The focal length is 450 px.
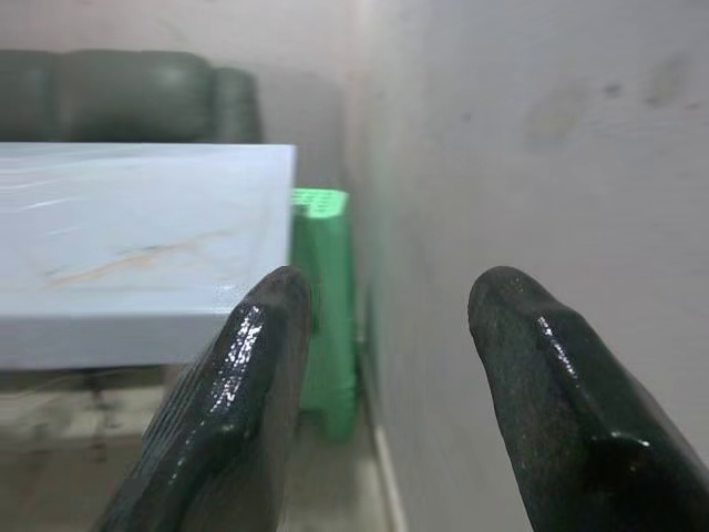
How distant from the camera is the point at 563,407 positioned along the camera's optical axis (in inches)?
2.44

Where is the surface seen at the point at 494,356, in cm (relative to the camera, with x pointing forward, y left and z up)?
(8.8, -2.7, -1.9)

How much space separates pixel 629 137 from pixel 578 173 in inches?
1.85

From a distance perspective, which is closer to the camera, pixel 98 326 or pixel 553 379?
pixel 553 379

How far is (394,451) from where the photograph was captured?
0.89 m

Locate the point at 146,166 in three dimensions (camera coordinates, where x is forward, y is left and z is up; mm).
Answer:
(840, 390, 176)

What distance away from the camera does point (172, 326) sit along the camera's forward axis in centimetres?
32.3

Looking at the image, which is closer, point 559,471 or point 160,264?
point 559,471

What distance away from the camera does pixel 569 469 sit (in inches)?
2.40

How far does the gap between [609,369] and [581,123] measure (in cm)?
27.7

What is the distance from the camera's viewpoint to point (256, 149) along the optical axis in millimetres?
880

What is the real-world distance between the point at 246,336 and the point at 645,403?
57mm

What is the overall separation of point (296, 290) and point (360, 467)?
1.00m

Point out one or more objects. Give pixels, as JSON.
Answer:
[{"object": "green plastic stool", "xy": [321, 321]}]

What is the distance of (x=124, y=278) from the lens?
36.1 centimetres

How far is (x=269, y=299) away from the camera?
77mm

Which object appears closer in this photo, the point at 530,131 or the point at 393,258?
the point at 530,131

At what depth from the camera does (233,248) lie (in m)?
0.43
